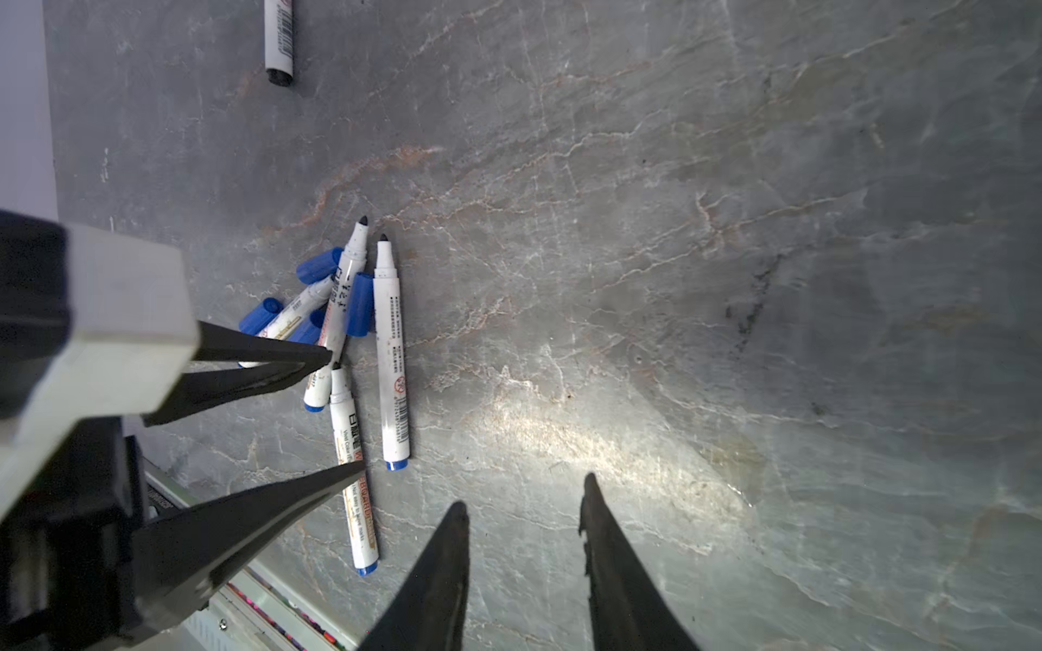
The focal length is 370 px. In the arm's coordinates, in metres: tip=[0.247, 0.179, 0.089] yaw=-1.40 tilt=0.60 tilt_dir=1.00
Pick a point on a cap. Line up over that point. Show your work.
Cap: at (312, 269)
Where the gripper would land: (601, 420)
Offset right in the image ≈ -0.177 m
Offset up in the image ≈ 0.066 m
Image right, in the arm's axes = (cos(yaw), sin(yaw)) = (cos(-1.40), sin(-1.40)) = (0.170, -0.985)
Image up, in the arm's axes = (-sin(yaw), cos(yaw)) = (0.985, 0.170)
Move = offset right × image right + offset up × image up = -0.177 × (0.170, -0.985) + 0.066 × (0.985, 0.170) = (0.035, 0.186) m
New position = tip + move = (0.247, 0.179) + (0.035, 0.186) = (0.282, 0.365) m
Length of the move = √(0.035² + 0.186²) = 0.189 m
Lined up before moving (within 0.02 m)? 0.189 ≥ 0.02, so no
